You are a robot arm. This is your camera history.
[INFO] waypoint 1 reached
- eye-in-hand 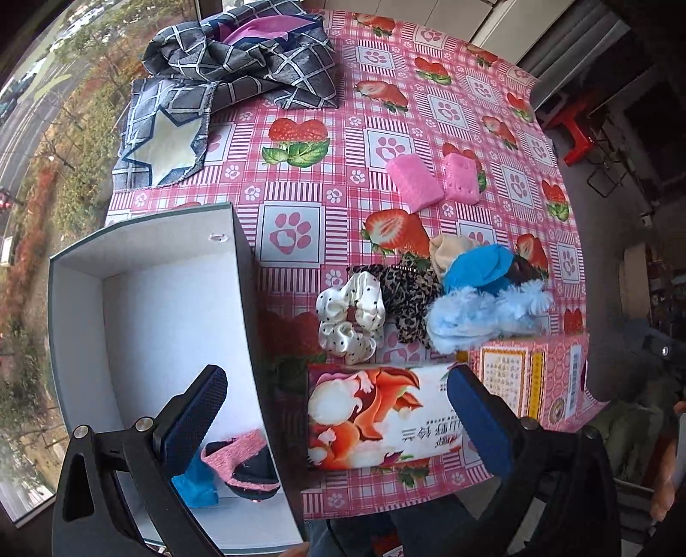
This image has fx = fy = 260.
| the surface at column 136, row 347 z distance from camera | 226 mm |
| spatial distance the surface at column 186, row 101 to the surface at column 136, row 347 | 301 mm |
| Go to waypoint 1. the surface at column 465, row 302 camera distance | 200 mm |
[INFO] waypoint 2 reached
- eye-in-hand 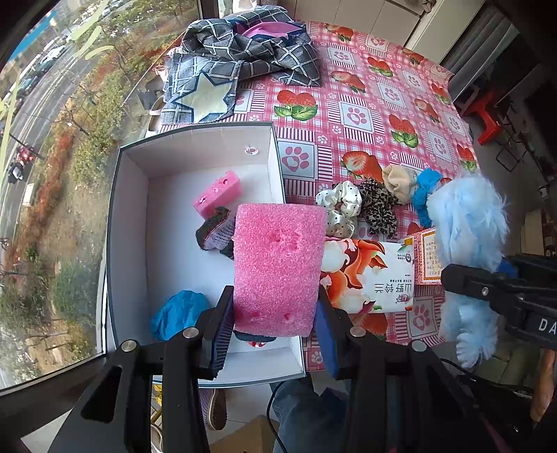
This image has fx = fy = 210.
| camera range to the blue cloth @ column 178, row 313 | 227 mm |
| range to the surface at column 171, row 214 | 295 mm |
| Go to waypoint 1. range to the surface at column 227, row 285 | 254 mm |
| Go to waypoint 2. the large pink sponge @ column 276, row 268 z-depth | 102 mm |
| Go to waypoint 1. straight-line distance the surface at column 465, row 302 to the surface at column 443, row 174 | 214 mm |
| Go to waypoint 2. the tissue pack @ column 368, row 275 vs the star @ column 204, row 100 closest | the tissue pack |
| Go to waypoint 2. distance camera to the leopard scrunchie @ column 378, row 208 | 303 mm |
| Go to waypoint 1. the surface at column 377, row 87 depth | 328 mm |
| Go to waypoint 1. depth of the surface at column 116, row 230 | 159 mm |
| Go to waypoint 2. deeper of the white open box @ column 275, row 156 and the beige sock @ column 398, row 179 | the beige sock |
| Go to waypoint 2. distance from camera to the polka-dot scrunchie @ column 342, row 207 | 280 mm |
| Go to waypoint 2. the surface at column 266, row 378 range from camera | 182 mm |
